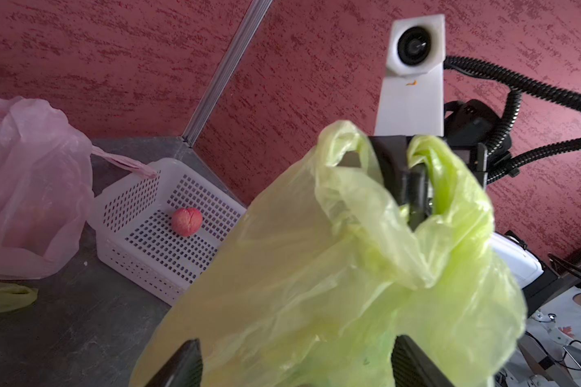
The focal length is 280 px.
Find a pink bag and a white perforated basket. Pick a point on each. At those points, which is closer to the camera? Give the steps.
Pink bag: pixel (3, 190), depth ≈ 31.9 cm
White perforated basket: pixel (130, 203), depth ≈ 51.5 cm
Comparison: 31.9 < 51.5
Closer: pink bag
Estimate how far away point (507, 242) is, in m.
0.35
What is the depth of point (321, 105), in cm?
79.2
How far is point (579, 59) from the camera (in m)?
0.58
